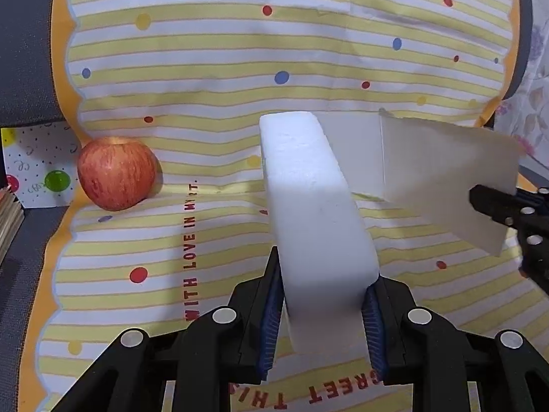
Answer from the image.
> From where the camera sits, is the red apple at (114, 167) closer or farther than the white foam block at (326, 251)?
farther
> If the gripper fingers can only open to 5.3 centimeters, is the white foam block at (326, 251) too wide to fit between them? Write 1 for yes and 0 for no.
0
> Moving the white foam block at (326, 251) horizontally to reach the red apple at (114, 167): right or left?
left
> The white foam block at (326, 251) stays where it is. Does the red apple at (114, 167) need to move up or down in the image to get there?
down
